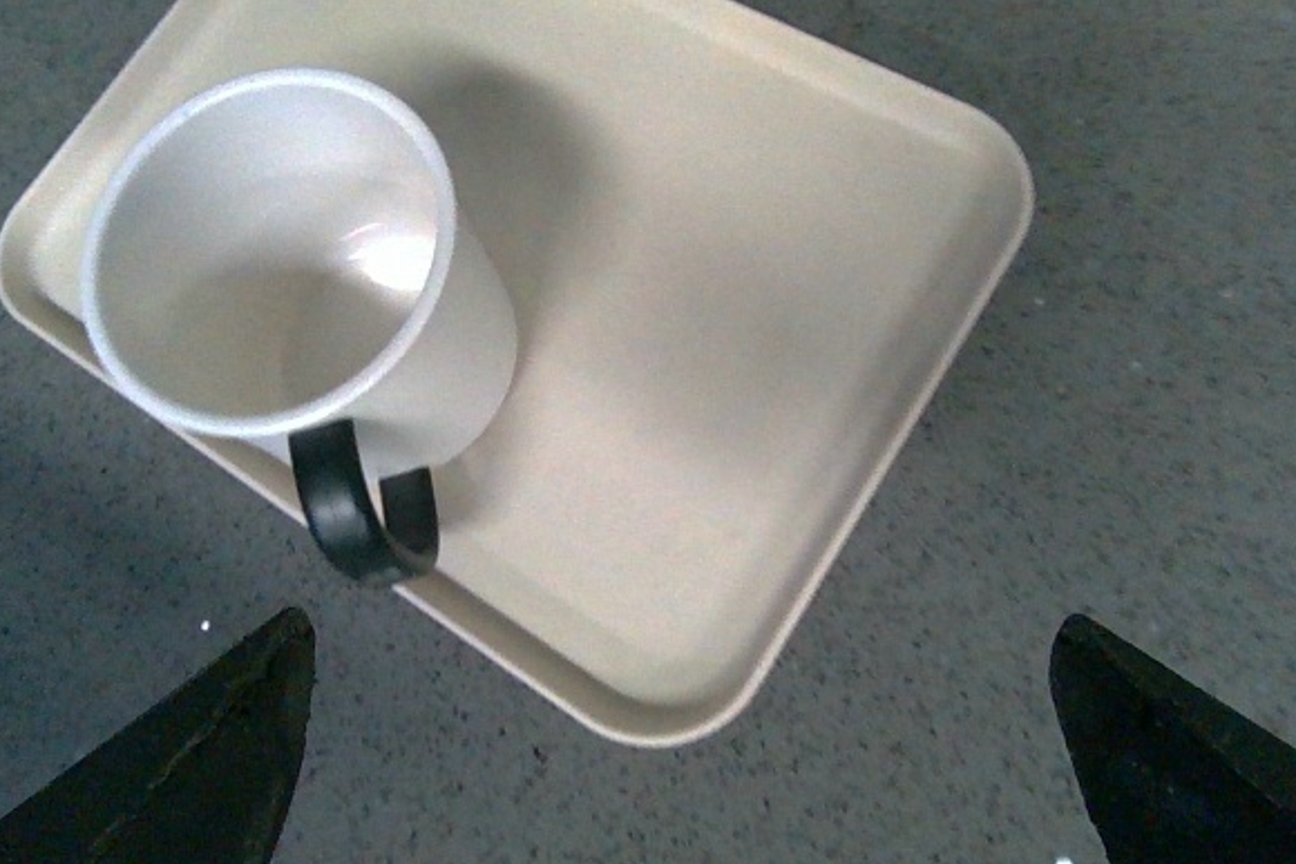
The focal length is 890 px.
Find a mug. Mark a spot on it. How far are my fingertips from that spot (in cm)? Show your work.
Where the fingertips would meet: at (680, 639), depth ~ 10.0 cm
Mug: at (293, 300), depth ~ 29.5 cm
Forward = object depth - fingertip depth = 29.5 - 10.0 = 19.5 cm
Right of the fingertips ~ -11.3 cm
Down from the fingertips ~ -6.9 cm
Distance = sqrt(forward**2 + right**2 + down**2) = sqrt(19.5**2 + (-11.3)**2 + (-6.9)**2) = 23.6 cm
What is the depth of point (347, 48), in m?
0.330
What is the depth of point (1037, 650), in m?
0.247
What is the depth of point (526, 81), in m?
0.317
